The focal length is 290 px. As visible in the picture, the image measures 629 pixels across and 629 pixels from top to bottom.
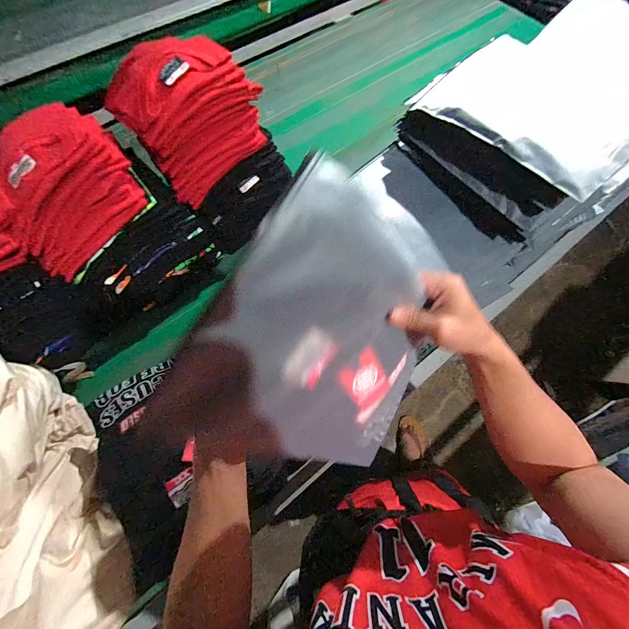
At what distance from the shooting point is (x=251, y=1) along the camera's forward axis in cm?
154.9

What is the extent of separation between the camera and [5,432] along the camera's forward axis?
44.2 cm

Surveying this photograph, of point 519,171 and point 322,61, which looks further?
point 322,61

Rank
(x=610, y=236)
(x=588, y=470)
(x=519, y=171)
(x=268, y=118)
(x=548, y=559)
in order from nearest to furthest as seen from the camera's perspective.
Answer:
(x=548, y=559)
(x=588, y=470)
(x=519, y=171)
(x=268, y=118)
(x=610, y=236)

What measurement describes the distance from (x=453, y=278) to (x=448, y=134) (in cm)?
38.7

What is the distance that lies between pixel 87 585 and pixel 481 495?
1.38 meters

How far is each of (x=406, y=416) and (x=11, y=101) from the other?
2.26 metres

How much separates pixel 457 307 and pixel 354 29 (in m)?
1.43

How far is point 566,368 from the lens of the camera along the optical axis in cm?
144.6

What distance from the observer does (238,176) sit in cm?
65.7

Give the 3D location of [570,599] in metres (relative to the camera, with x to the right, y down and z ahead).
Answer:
(0.184, 0.205, 0.199)

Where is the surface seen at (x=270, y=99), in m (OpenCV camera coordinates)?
(-0.158, -0.789, 1.095)

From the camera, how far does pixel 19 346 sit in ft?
1.79

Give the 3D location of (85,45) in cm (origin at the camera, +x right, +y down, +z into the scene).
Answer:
(-100.6, -118.5, 134.0)

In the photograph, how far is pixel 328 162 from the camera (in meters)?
0.23

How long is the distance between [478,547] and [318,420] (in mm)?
209

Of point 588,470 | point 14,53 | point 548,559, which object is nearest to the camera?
point 548,559

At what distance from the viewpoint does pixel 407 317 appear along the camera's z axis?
0.986ft

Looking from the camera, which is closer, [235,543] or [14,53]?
[235,543]

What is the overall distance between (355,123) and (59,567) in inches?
50.19

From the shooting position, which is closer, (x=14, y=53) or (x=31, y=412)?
(x=31, y=412)

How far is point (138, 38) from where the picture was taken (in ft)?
4.53

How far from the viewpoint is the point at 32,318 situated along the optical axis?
1.785 feet
